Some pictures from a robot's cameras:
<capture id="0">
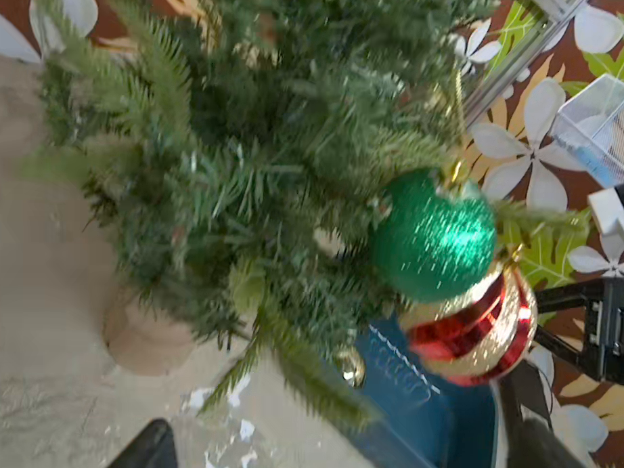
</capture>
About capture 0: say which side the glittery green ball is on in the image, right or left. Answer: right
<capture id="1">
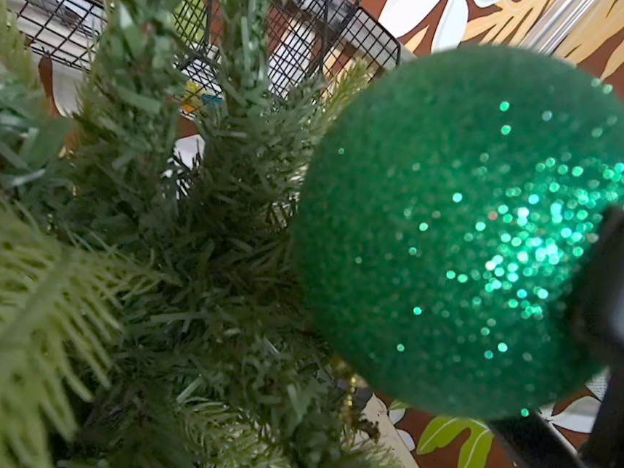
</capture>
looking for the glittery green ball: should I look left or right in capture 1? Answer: right
